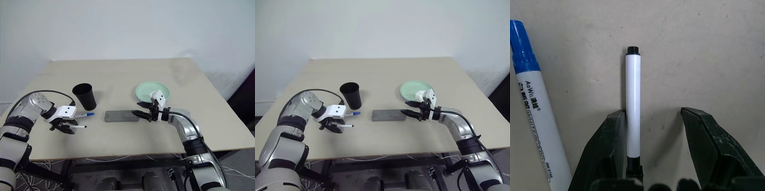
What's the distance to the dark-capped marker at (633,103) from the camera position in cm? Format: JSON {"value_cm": 10.3}
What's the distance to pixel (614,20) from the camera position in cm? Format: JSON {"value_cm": 9.8}
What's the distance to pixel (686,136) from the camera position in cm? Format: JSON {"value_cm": 11.0}
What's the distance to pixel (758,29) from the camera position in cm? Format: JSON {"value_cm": 10.4}
